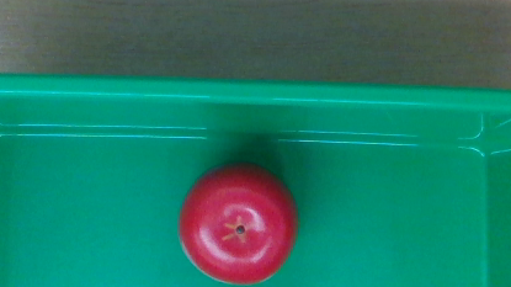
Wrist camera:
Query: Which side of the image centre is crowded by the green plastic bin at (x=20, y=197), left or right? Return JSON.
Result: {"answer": "left"}
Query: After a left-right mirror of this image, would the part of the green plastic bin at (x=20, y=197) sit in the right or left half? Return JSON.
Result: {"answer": "right"}
